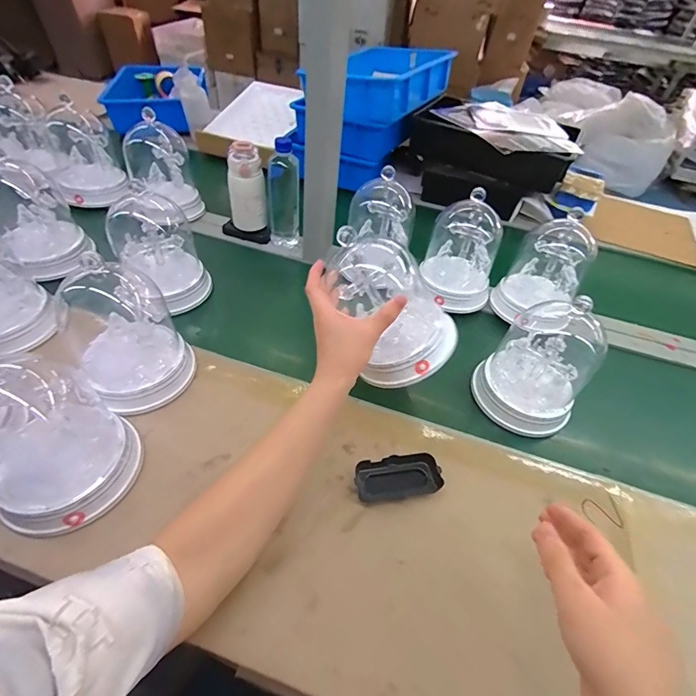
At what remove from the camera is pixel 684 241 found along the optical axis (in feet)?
3.641

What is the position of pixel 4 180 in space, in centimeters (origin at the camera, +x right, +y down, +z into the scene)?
(-57.9, -28.2, 65.2)

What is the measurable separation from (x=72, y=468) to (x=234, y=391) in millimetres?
215

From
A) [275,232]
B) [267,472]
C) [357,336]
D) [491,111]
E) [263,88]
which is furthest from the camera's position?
[263,88]

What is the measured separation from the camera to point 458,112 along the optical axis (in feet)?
3.429

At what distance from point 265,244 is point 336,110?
318mm

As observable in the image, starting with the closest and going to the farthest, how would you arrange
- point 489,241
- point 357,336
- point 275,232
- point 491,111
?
point 357,336 < point 489,241 < point 275,232 < point 491,111

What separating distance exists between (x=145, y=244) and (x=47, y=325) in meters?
0.190

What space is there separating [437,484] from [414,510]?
1.73 inches

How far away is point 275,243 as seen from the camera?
0.866 meters

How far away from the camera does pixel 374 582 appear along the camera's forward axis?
0.434 meters

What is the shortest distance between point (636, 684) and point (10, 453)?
0.604m

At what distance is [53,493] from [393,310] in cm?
42.3

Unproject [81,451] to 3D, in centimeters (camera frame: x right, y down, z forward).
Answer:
(-30.8, 11.9, 44.7)

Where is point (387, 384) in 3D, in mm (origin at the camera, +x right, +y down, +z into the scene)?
(54, 51, 532)

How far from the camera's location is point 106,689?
0.816 ft

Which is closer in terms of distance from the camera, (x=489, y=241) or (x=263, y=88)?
(x=489, y=241)

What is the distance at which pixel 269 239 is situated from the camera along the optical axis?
0.859 m

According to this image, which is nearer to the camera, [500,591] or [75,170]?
[500,591]

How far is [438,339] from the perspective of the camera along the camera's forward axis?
51.7 centimetres

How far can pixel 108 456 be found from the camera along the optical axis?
1.464 ft

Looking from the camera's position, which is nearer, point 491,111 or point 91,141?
point 91,141

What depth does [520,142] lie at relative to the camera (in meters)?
0.910
